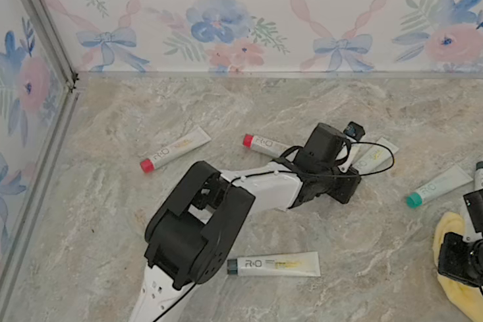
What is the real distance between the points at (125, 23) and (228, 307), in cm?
67.9
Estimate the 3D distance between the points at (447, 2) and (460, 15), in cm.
5.0
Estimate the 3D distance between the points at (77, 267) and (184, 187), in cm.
43.8
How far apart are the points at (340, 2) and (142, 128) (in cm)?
53.1
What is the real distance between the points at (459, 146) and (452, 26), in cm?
28.5
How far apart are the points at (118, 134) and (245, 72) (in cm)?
34.9
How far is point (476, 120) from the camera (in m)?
1.15
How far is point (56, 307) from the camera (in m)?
0.87
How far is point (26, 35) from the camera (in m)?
1.09
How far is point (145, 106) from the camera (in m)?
1.18
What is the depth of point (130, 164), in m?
1.06
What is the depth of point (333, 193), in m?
0.94
